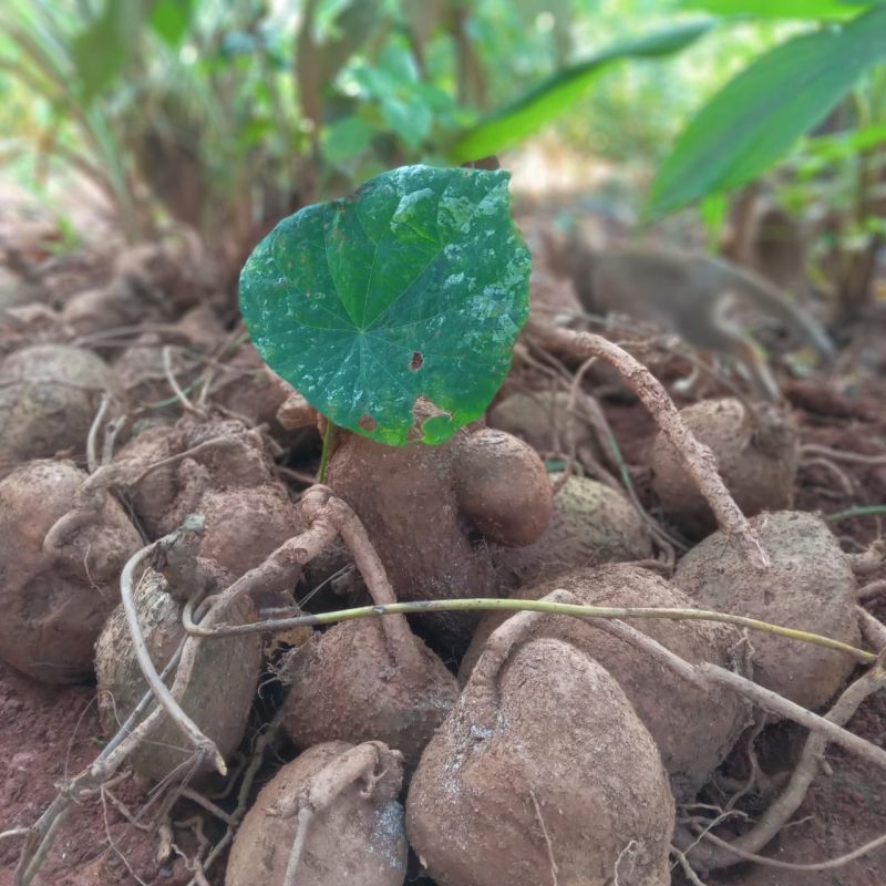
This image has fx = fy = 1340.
real length of the plant stem at x=526, y=606?
(A) 6 inches (B) 10 inches
B
How wide do my fingers need to spread to hold the green leaf at x=393, y=301 in inches? A rough figure will do.
4 inches
